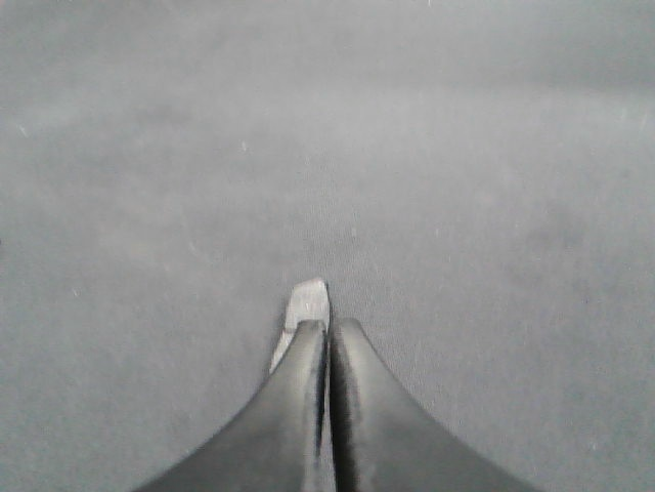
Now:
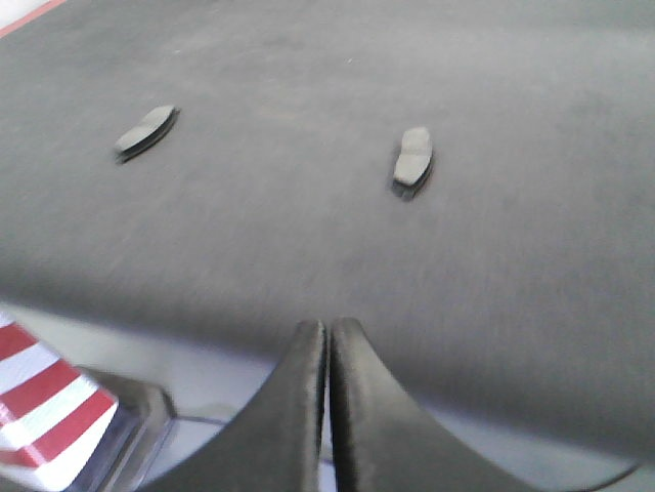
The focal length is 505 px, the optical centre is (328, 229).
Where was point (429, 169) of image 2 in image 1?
hidden
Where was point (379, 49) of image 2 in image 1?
[284, 127]
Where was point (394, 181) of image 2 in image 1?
hidden
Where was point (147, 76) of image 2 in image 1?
out of view
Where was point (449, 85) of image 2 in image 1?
[368, 191]
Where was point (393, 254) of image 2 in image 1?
out of view
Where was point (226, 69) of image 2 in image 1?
[81, 160]
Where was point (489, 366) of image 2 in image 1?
out of view
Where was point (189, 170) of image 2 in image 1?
out of view
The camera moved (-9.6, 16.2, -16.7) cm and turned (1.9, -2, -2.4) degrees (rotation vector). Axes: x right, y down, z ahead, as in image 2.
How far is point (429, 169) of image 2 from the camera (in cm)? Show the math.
Match in image 1: hidden, so can't triangulate
Depth by eye ≈ 51.4 cm
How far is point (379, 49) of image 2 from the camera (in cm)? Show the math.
Match in image 1: (284, 127)
Lens distortion: small
Without the rotation = (284, 127) rotated by (-1.9, 2, 2.4) degrees = (306, 143)
Disparity in y = 143 − 49 = 94 px
Pixels from centre = 143 − 229 = -86 px
Depth = (focal length × move down − pixels from centre × move ahead) ÷ disparity = (505 × 16.2 − (-86) × (-16.7)) ÷ 94 = (8181 − 1436.2) ÷ 94 = 6744.8 ÷ 94 = 71.8 cm
